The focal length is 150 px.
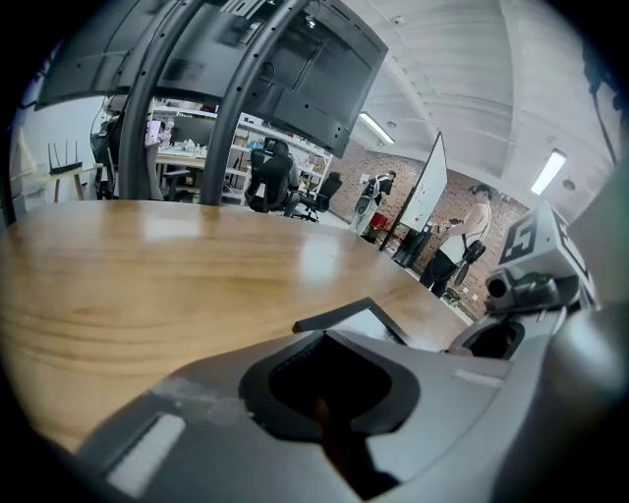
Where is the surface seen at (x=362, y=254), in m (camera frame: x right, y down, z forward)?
(0.110, -0.003, 0.366)

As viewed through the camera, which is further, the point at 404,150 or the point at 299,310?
the point at 404,150

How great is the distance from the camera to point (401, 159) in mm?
3052

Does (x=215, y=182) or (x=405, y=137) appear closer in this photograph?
(x=215, y=182)

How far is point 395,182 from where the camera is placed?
3.258m

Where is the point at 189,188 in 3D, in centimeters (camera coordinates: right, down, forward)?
(-206.9, -109.4, 182.0)

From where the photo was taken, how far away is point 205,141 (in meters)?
1.553

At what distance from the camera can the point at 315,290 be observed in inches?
7.32

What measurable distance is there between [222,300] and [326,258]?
18.7 centimetres

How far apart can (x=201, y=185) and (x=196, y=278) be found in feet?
0.896

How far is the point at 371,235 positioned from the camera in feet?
11.354

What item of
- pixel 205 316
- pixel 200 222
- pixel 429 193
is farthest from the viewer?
pixel 429 193

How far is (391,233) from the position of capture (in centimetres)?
116.9

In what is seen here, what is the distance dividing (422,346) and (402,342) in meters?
0.057

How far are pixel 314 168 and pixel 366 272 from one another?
3.390 metres

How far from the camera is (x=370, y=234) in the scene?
349.1 cm

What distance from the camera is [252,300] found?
0.445ft

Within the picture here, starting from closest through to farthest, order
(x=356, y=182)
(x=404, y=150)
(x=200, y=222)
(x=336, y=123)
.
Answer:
(x=200, y=222)
(x=336, y=123)
(x=404, y=150)
(x=356, y=182)

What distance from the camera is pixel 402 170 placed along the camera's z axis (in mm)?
3090

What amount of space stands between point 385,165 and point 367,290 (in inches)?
170.72

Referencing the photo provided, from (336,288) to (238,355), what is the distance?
154 mm

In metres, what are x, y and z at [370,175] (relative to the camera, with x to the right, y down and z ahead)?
(1.444, -2.266, 3.740)

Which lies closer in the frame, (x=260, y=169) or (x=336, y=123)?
(x=336, y=123)
